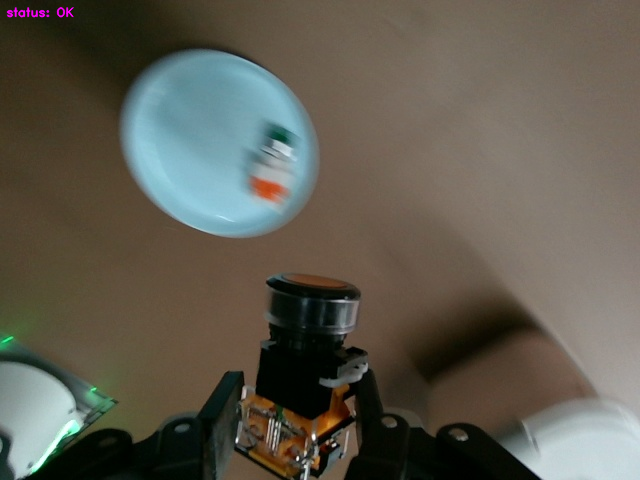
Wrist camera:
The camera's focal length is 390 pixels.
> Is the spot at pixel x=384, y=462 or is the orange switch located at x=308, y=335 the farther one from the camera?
orange switch located at x=308, y=335
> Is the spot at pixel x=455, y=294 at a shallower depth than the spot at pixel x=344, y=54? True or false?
false
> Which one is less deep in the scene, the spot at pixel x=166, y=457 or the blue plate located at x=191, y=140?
spot at pixel x=166, y=457
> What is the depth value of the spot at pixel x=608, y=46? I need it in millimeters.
345
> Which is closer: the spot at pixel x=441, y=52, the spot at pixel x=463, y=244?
spot at pixel x=441, y=52
